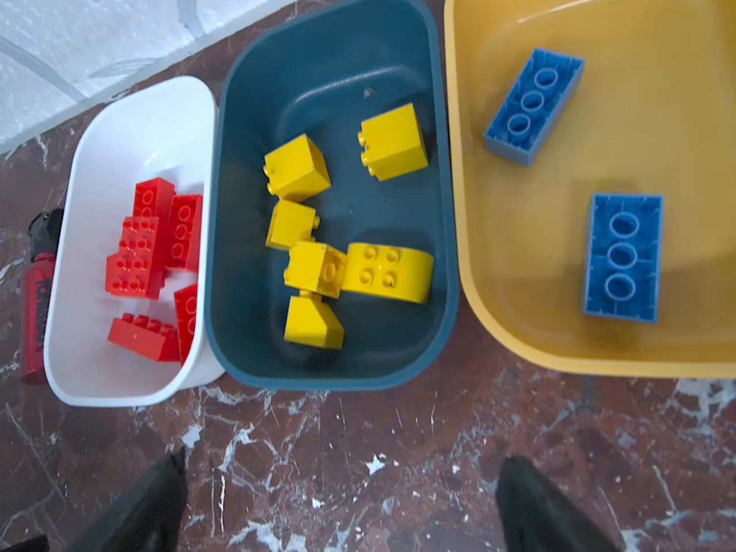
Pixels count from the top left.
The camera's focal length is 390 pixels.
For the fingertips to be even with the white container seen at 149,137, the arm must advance 331mm.
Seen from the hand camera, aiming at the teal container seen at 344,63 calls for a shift up.
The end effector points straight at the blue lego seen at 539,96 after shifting 132mm to the right and 59mm up.
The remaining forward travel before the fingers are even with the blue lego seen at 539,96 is 197mm.
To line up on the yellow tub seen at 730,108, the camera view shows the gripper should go up.
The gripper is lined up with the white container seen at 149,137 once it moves 180mm to the left and 9mm up.
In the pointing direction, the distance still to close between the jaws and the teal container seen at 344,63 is 285mm.
